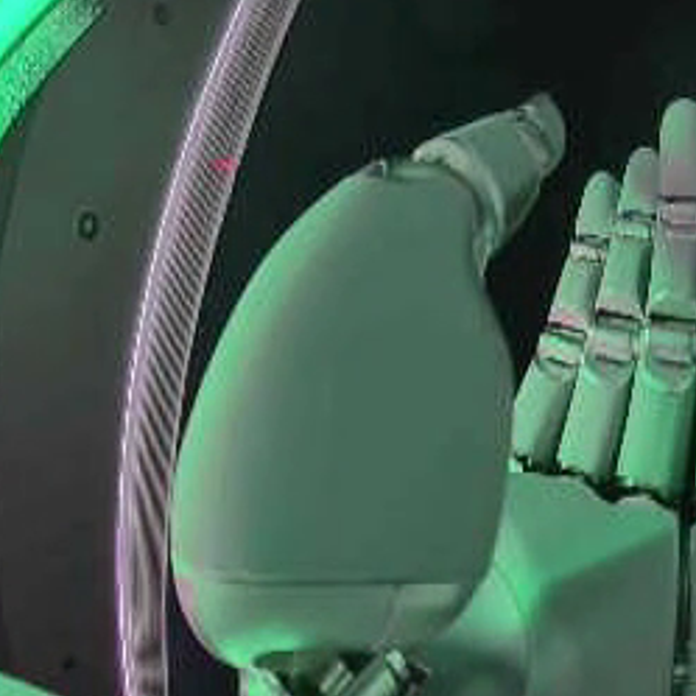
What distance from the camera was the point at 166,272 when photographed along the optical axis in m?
1.359

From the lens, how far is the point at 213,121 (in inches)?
54.84

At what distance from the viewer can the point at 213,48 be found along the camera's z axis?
137.8 centimetres

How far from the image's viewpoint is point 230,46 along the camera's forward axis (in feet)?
4.571

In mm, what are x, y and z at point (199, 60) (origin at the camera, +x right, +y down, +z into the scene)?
(-670, -872, 1357)

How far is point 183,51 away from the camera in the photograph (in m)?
1.326

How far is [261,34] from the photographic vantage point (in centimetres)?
143.7

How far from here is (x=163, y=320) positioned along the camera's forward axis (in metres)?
1.347

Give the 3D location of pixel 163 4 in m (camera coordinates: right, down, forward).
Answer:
(-0.829, -0.997, 1.220)

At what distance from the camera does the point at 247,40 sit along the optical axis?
1.419m

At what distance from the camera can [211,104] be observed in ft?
4.545
